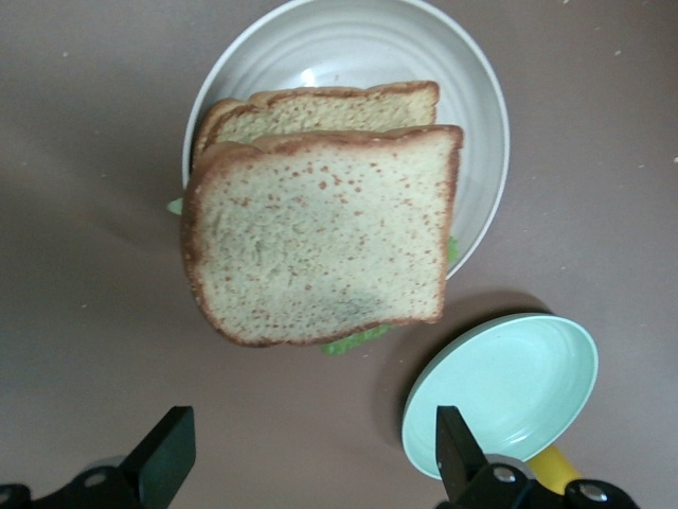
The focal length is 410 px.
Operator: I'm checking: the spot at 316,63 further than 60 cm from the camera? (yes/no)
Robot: no
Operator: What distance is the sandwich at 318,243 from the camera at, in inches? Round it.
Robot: about 8 in
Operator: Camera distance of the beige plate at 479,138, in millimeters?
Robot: about 272 mm
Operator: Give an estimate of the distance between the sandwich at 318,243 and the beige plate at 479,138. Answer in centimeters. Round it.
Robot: about 14 cm
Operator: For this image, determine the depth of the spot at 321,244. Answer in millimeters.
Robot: about 203 mm
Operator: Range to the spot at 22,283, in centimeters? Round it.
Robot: about 25 cm
